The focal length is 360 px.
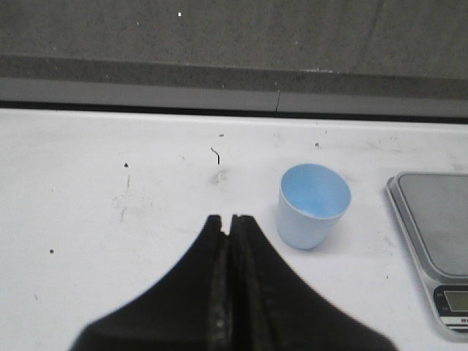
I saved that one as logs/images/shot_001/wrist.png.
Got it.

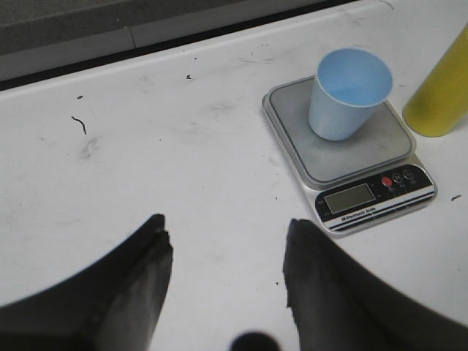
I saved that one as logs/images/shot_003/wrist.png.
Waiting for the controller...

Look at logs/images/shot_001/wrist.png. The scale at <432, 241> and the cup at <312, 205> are 5.3 inches apart.
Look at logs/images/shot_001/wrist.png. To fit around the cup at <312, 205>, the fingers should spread 2.8 inches.
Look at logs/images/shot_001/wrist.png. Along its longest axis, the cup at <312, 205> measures 4.0 inches.
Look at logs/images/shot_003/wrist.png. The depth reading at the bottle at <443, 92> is 16.2 inches.
